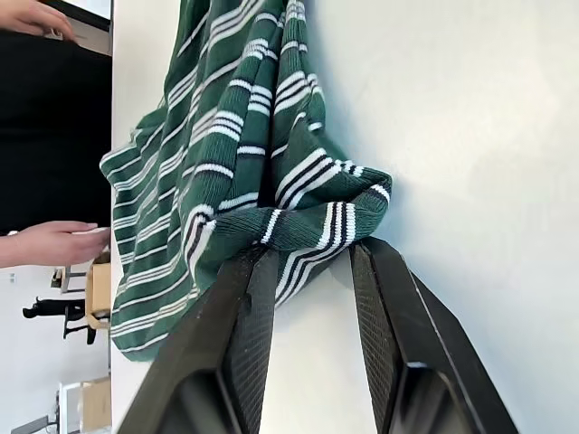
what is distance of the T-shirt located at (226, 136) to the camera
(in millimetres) 108
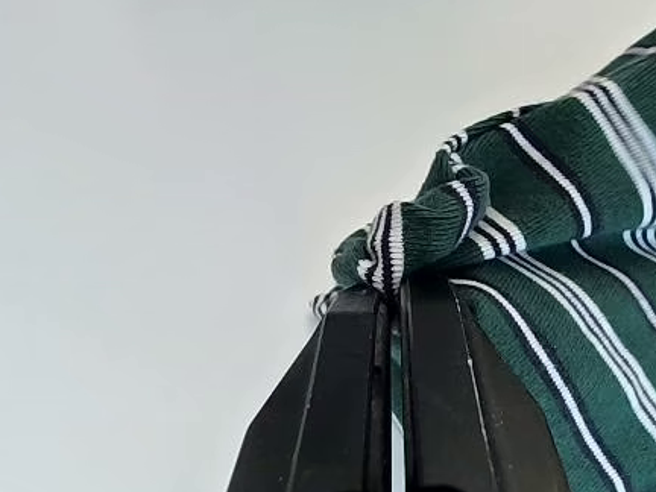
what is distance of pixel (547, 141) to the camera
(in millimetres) 105
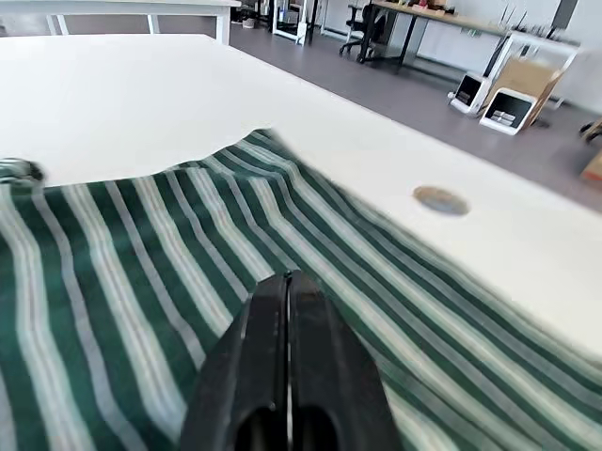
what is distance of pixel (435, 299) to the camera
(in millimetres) 193
